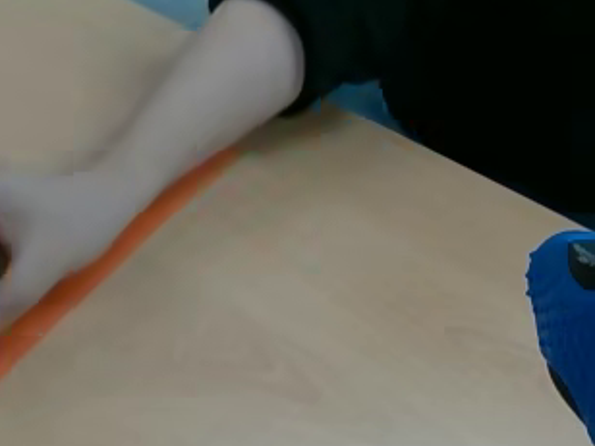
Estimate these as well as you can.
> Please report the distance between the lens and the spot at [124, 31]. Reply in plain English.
I'd estimate 66.8 cm.
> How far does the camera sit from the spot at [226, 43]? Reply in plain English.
Around 51.8 cm.
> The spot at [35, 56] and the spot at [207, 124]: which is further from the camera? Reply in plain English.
Looks like the spot at [35, 56].
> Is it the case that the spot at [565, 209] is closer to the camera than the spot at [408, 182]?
No
